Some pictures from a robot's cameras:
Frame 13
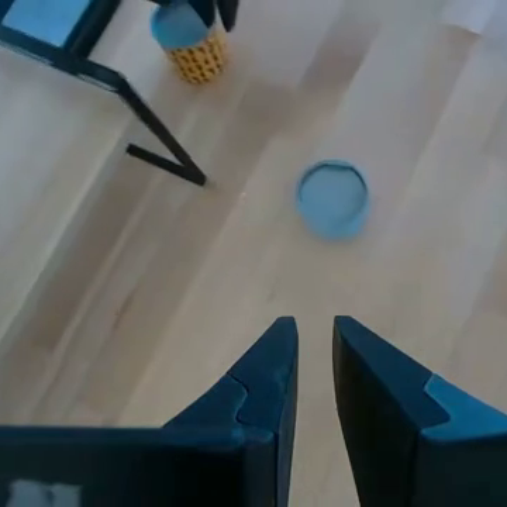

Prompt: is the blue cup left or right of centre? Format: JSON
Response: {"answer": "right"}

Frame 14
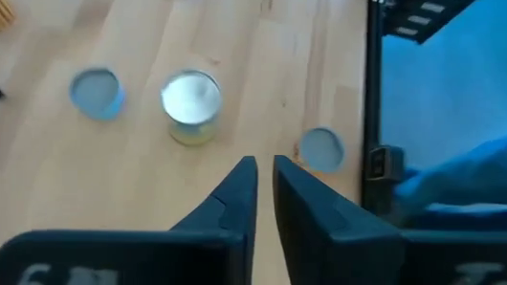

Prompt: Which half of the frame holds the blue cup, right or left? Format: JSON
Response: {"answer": "left"}

